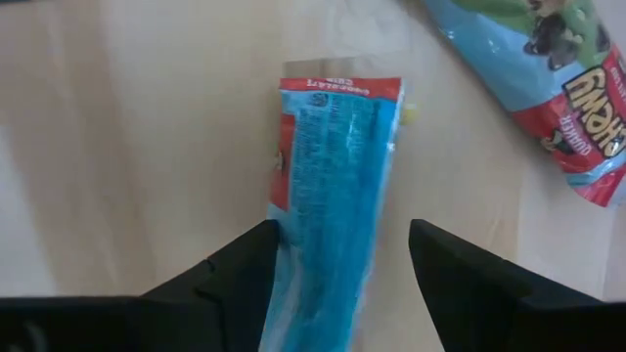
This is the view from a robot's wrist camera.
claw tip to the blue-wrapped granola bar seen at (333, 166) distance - 2.6 centimeters
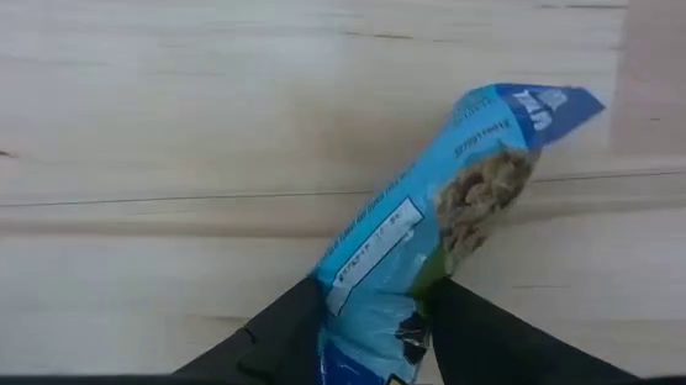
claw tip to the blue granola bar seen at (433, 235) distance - 3.2 centimeters
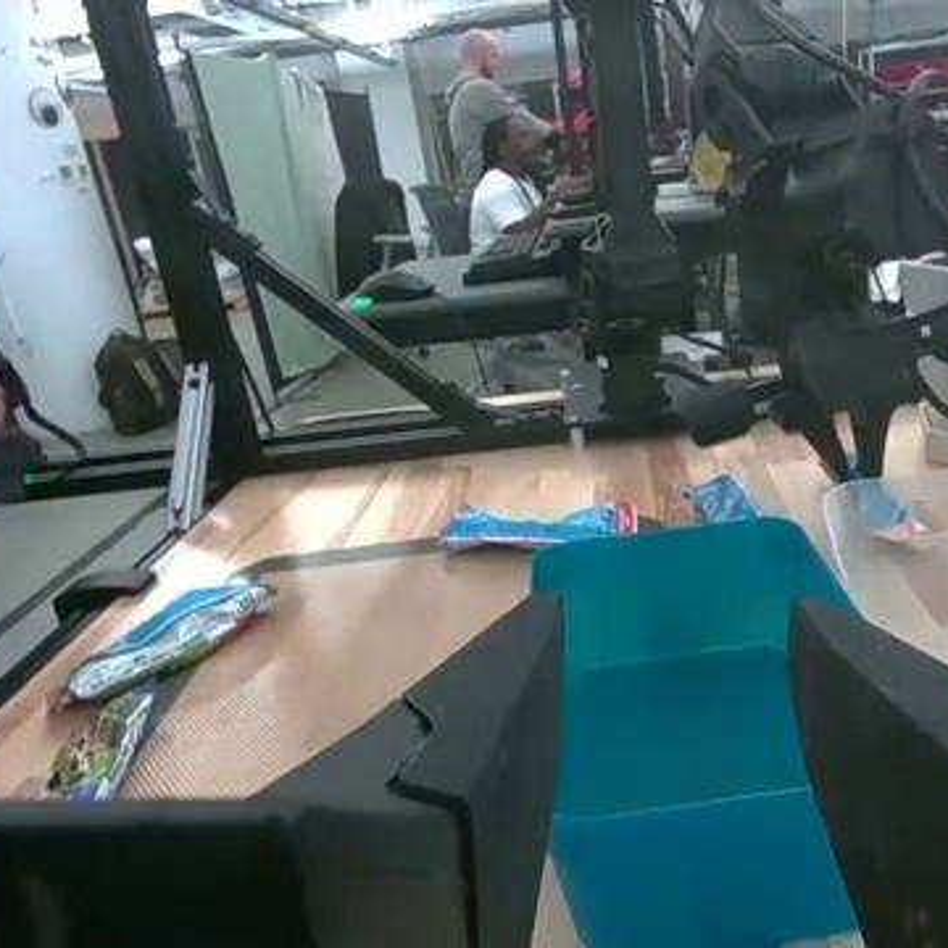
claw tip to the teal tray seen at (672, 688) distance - 30.8 centimeters
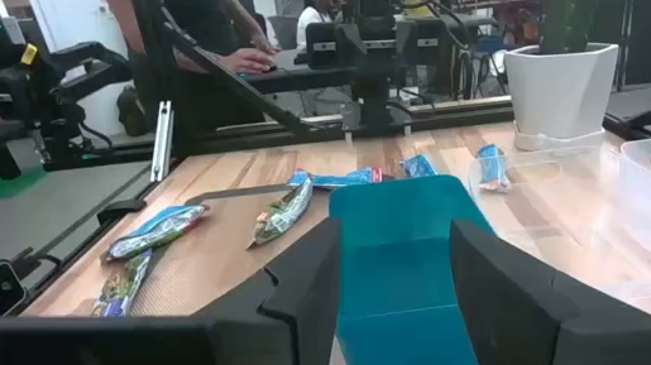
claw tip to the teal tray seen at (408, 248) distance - 31.8 centimeters
